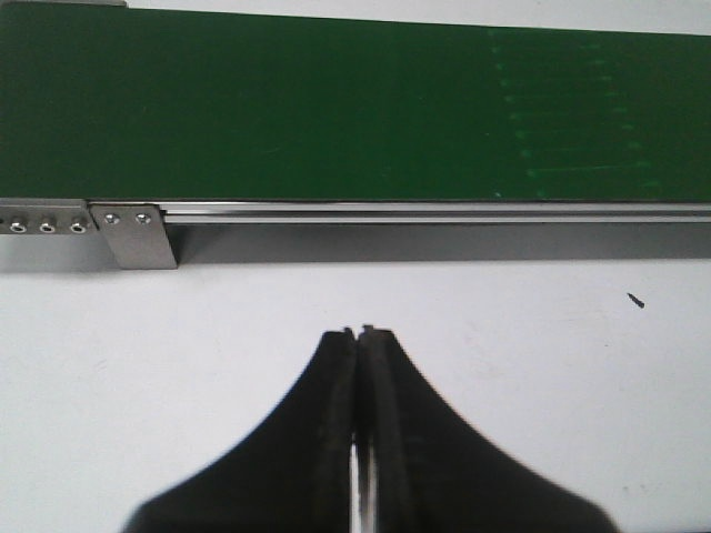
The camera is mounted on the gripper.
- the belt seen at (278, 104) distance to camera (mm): 327
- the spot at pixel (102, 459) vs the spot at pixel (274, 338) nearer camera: spot at pixel (102, 459)
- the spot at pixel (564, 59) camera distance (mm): 376
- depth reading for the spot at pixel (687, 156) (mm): 343
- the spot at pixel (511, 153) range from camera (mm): 328
